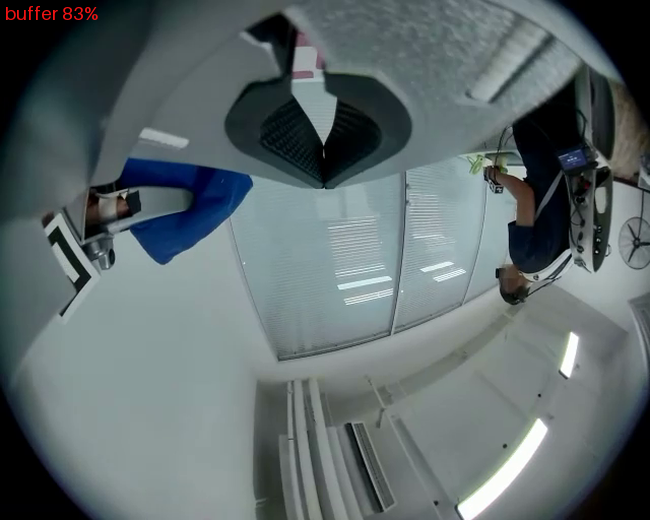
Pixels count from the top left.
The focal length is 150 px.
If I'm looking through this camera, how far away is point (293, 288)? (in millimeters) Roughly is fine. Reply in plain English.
The estimated depth of point (293, 288) from the camera is 1006 mm.
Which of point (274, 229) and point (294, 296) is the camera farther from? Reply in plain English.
Of point (274, 229) and point (294, 296), the camera is farther from point (294, 296).
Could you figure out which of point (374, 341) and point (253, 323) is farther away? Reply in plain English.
Depth comparison of point (374, 341) and point (253, 323): the farther is point (374, 341).
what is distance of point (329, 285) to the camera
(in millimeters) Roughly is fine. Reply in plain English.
From the viewpoint of this photo, point (329, 285) is 1054 mm away.
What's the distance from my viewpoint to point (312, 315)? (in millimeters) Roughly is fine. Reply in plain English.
Point (312, 315) appears at a camera distance of 1126 mm.
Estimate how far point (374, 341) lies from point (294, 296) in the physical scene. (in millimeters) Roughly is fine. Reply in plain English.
The vector from point (294, 296) to point (374, 341) has a length of 929 mm.
